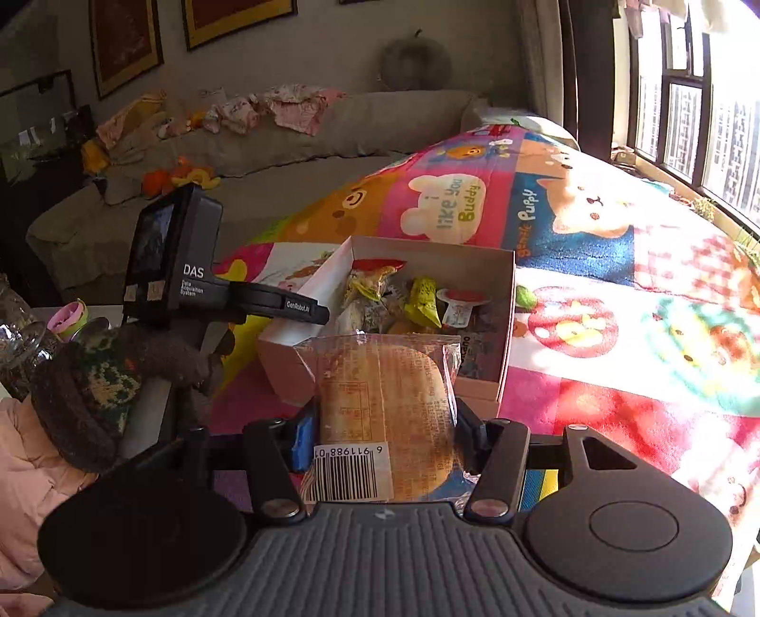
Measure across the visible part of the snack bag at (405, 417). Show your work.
Actual size ≈ 4.4 cm
Edge pixels: (320, 419), (456, 417)
Size in pixels = sqrt((456 - 320)^2 + (419 - 417)^2) = 136 px
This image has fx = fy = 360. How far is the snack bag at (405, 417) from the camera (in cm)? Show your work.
Depth = focal length * actual size / size in pixels = 360 * 4.4 / 136 = 11.6 cm
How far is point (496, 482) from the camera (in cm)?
6.5
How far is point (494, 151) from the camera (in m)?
0.610
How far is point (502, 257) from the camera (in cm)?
36.6
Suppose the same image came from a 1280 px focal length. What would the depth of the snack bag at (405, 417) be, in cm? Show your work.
Depth = focal length * actual size / size in pixels = 1280 * 4.4 / 136 = 41.4 cm
